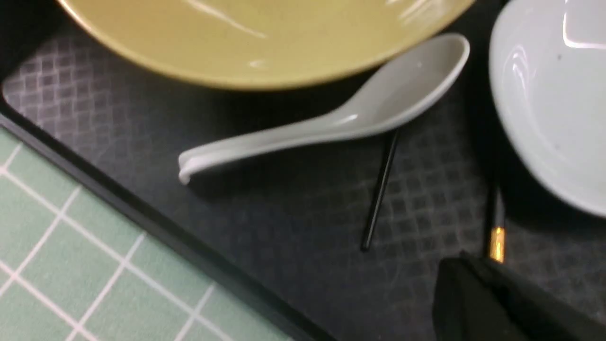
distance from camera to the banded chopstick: 21.3 centimetres.
